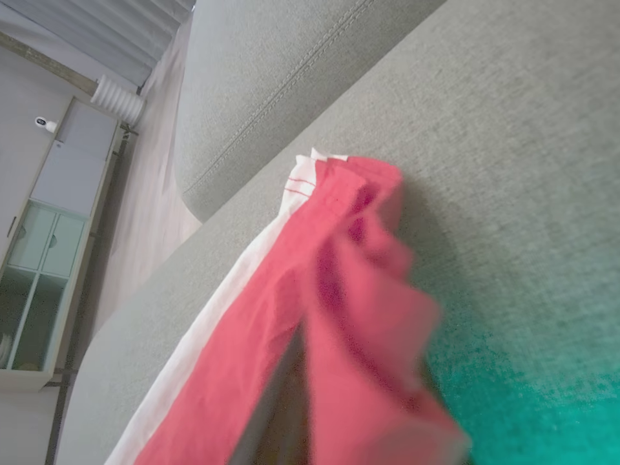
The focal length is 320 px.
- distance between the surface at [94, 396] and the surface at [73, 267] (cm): 206
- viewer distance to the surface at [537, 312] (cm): 7
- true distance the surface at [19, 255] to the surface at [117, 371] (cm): 212
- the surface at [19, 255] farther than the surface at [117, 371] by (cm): 158
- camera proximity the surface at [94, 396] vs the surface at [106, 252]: surface at [94, 396]
